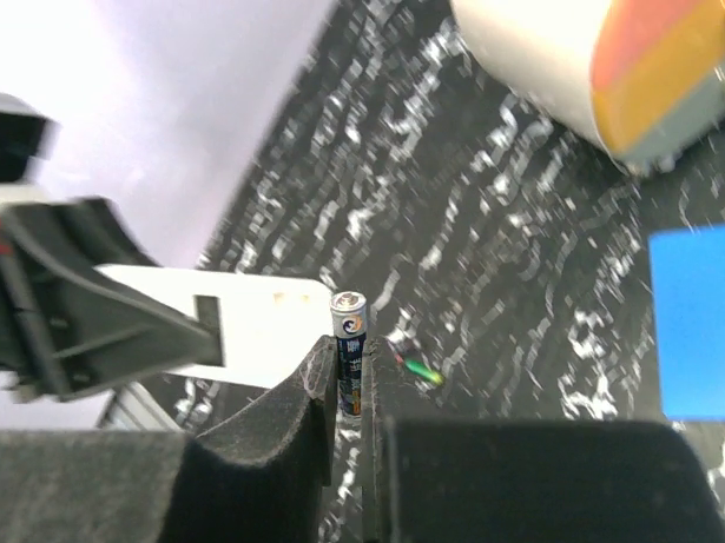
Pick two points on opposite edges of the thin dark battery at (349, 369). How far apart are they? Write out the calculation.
Physical size: about 3.5 cm
Opposite edges: (349, 292), (349, 415)
Apparent size = 415 - 292 = 123 px
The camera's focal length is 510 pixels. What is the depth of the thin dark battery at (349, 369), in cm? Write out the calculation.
Depth = focal length * physical size / apparent size = 510 * 3.5 / 123 = 14.5 cm
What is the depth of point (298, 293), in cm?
23.2
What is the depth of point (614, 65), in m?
0.326
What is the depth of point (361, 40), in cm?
75.6
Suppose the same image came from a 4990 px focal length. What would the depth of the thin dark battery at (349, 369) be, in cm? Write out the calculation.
Depth = focal length * physical size / apparent size = 4990 * 3.5 / 123 = 142.0 cm
